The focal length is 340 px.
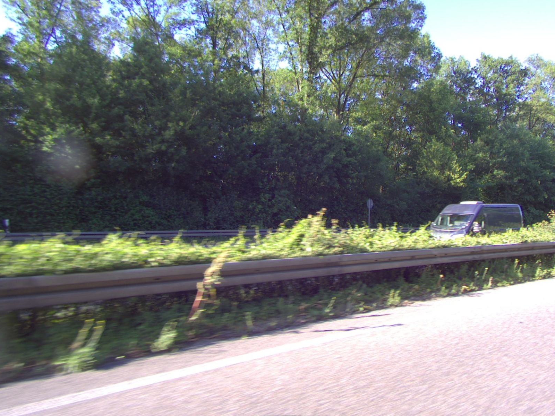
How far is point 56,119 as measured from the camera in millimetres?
17596

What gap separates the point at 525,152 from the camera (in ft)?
133

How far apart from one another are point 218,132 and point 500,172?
1259 inches

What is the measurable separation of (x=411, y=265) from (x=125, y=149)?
16738 mm

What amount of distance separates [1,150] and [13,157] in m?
0.70

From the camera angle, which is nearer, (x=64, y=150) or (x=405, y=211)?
(x=64, y=150)

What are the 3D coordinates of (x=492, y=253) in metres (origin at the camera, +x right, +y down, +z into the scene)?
(5.03, 1.02, 7.78)

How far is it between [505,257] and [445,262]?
1910 millimetres

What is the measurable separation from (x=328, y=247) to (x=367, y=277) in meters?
1.16

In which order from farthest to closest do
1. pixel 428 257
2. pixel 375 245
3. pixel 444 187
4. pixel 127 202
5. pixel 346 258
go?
pixel 444 187
pixel 127 202
pixel 428 257
pixel 375 245
pixel 346 258

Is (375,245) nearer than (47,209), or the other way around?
(375,245)

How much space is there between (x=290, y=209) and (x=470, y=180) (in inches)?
933

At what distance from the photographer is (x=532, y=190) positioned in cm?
3919

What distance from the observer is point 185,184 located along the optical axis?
894 inches

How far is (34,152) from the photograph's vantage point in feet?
58.9

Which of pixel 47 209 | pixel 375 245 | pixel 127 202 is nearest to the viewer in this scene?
pixel 375 245

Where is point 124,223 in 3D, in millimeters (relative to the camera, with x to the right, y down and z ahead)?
(-8519, 806, 19487)

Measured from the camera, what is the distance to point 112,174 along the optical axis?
63.5 ft

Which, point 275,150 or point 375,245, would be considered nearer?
point 375,245

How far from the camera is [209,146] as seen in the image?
21394 millimetres

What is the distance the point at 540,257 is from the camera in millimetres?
9006

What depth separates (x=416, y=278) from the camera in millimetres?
6593

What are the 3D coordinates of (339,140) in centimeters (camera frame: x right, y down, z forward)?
(477, -498, 2620)
